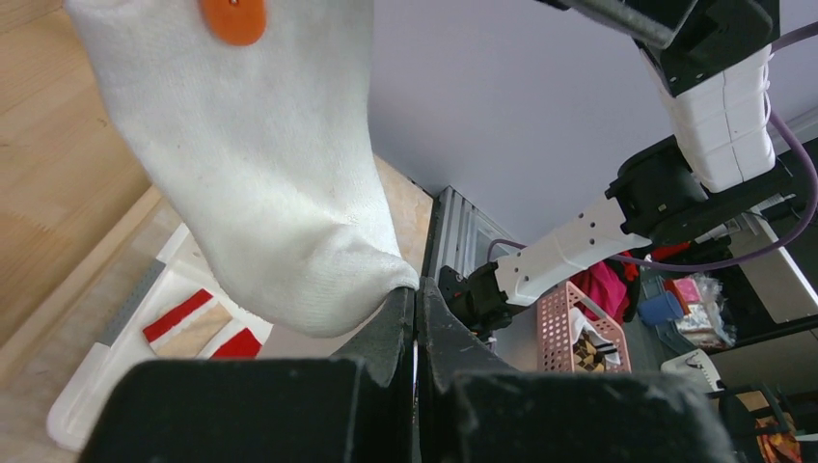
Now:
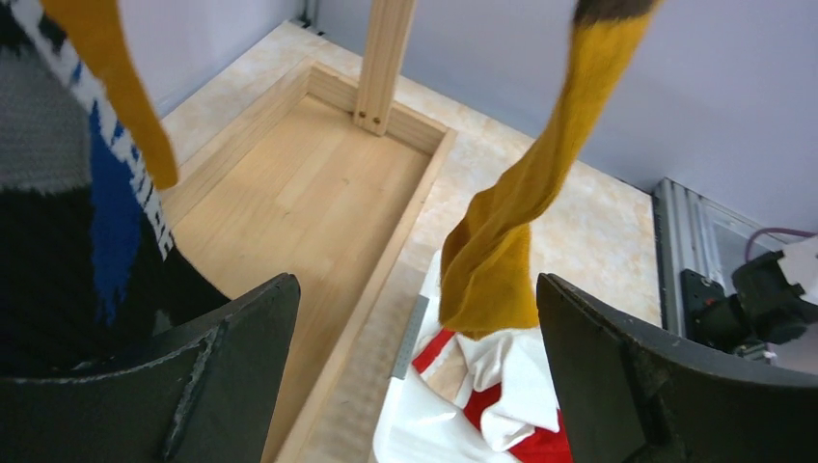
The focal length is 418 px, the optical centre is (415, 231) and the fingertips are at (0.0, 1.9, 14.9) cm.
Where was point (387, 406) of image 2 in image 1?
[81, 371]
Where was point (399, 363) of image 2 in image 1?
[109, 328]
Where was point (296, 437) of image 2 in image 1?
out of view
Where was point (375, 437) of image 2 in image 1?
[54, 407]
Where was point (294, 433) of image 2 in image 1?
out of view
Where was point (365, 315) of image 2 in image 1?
[91, 274]
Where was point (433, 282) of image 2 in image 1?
[177, 245]
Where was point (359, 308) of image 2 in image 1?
[85, 265]
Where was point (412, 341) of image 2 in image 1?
[133, 306]
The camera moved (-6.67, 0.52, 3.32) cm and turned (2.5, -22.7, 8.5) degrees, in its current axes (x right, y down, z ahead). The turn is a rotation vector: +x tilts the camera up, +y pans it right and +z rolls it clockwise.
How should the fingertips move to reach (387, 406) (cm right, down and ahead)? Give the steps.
Same point in image 1: (81, 371)
Lens distortion: small
Without the rotation = (81, 371) rotated by (-2.5, 22.7, -8.5) degrees = (312, 393)
Disparity in x = 312 - 387 = -75 px
Pixels from centre = 312 - 415 = -103 px
Depth = (focal length * move right - pixels from centre * move ahead) / disparity = (418 * (-6.67) - (-103) * 3.32) / (-75) = (-2788.06 - (-341.96)) / (-75) = -2446.1 / (-75) = 32.6 cm
Right of the camera = (x - centre x) * depth / focal length = (387 - 415) * 32.6 / 418 = -2.2 cm
Down from the camera = (y - centre y) * depth / focal length = (406 - 231) * 32.6 / 418 = 13.6 cm
Offset = (right, down, depth) - fingertips = (-2.2, 13.6, 32.6) - (0.0, 1.9, 14.9) = (-2.2, 11.7, 17.7) cm
Between the fingers? no
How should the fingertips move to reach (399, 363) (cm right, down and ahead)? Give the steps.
Same point in image 1: (109, 328)
Lens distortion: small
Without the rotation = (109, 328) rotated by (-2.5, 22.7, -8.5) degrees = (327, 356)
Disparity in x = 327 - 399 = -72 px
Pixels from centre = 327 - 415 = -88 px
Depth = (focal length * move right - pixels from centre * move ahead) / disparity = (418 * (-6.67) - (-88) * 3.32) / (-72) = (-2788.06 - (-292.16)) / (-72) = -2495.9 / (-72) = 34.7 cm
Right of the camera = (x - centre x) * depth / focal length = (399 - 415) * 34.7 / 418 = -1.3 cm
Down from the camera = (y - centre y) * depth / focal length = (363 - 231) * 34.7 / 418 = 11.0 cm
Offset = (right, down, depth) - fingertips = (-1.3, 11.0, 34.7) - (0.0, 1.9, 14.9) = (-1.3, 9.1, 19.8) cm
Between the fingers? no
